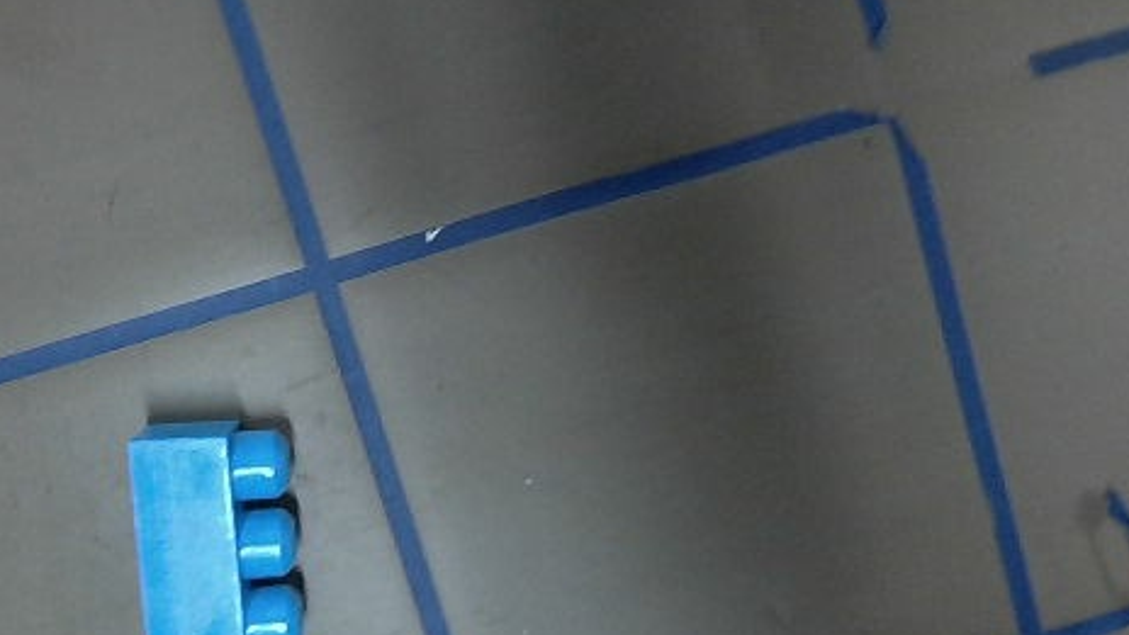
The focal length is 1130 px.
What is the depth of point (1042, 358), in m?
0.464
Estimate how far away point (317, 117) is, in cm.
44.4
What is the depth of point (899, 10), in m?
0.446
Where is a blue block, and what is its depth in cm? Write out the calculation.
Pixel: (210, 551)
Opposite edges: (139, 553), (294, 541)
Size in pixels = sqrt((294 - 139)^2 + (553 - 541)^2) = 155 px
Physical size: about 5.9 cm
Depth = focal length * physical size / size in pixels = 1130 * 5.9 / 155 = 43.0 cm
